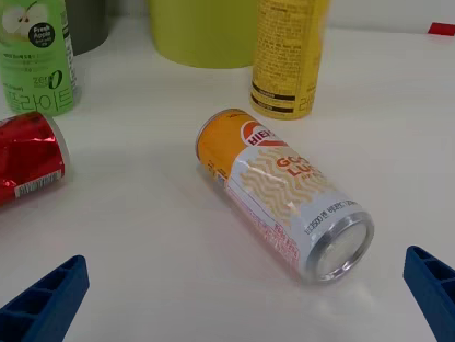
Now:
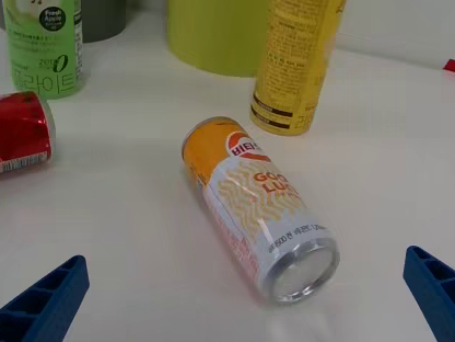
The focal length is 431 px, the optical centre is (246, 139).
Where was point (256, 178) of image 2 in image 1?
[279, 163]
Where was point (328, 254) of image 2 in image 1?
[363, 228]
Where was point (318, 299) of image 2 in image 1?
[358, 273]
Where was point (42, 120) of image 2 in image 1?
[52, 138]
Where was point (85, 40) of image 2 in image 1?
[75, 52]
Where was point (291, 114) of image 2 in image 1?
[294, 97]
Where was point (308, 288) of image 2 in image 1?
[348, 264]
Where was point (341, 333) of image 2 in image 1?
[386, 303]
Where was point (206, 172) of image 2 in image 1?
[226, 166]
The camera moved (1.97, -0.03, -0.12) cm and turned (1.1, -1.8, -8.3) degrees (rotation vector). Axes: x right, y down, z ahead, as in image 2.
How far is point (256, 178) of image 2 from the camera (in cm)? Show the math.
In image 1: (279, 163)
Lens distortion: small
With the camera's turn undone = (279, 163) rotated by (-1.1, 1.8, 8.3) degrees = (288, 177)
Parallax in x = 288 - 256 = 32 px
Pixels from centre = 288 - 246 = 42 px
Depth = (focal length * move right - pixels from centre * move ahead) / parallax = (431 * 1.97 - 42 * (-0.12)) / 32 = (849.07 - (-5.04)) / 32 = 854.11 / 32 = 26.7 cm
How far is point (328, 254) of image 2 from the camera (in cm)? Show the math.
In image 1: (363, 228)
Lens distortion: small
With the camera's turn undone = (363, 228) rotated by (-1.1, 1.8, 8.3) degrees = (363, 255)
Parallax in x = 363 - 328 = 35 px
Pixels from centre = 363 - 246 = 117 px
Depth = (focal length * move right - pixels from centre * move ahead) / parallax = (431 * 1.97 - 117 * (-0.12)) / 35 = (849.07 - (-14.04)) / 35 = 863.11 / 35 = 24.7 cm
